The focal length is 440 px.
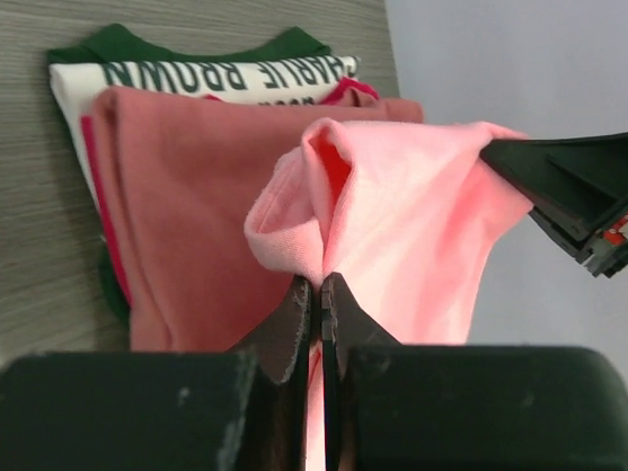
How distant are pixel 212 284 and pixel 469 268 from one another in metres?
0.143

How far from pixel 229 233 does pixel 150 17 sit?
15.1 cm

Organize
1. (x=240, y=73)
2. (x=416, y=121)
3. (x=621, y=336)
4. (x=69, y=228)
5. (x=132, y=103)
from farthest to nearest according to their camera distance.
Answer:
1. (x=621, y=336)
2. (x=416, y=121)
3. (x=240, y=73)
4. (x=69, y=228)
5. (x=132, y=103)

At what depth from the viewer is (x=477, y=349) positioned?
34 mm

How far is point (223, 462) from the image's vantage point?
0.097 feet

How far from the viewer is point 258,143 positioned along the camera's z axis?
0.246m

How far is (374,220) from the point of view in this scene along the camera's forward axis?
158 mm

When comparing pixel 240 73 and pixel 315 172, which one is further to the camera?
pixel 240 73

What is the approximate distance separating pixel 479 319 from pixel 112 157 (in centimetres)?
49.7

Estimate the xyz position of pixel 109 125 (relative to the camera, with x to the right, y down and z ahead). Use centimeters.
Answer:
(-8.3, -4.5, 18.2)

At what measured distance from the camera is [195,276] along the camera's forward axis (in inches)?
8.13

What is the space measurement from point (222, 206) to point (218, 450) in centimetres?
20.1

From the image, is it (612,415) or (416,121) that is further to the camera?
(416,121)

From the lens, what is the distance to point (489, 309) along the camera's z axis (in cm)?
54.6

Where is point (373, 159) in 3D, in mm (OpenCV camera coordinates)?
(20, -25, 147)

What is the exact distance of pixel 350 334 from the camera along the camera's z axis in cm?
9.0

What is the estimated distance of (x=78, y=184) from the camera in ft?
0.774

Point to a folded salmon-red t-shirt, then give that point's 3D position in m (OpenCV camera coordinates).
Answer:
(188,179), at (-0.058, -0.026, 0.208)
